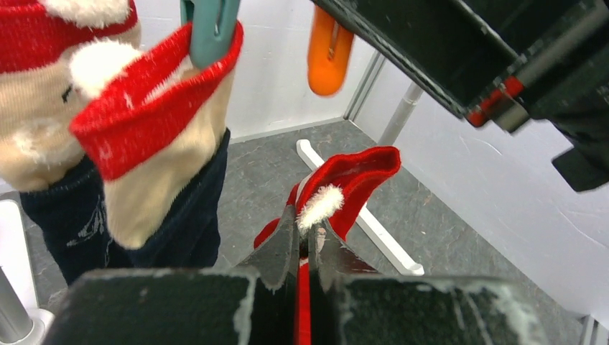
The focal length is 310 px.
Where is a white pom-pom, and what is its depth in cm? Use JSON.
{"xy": [100, 59], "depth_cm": 8.6}
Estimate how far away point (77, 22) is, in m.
0.103
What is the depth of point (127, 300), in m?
0.032
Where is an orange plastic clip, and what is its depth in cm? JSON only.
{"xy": [330, 42], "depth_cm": 10.7}
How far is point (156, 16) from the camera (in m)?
0.428
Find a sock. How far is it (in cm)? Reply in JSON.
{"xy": [47, 25], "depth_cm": 10.1}
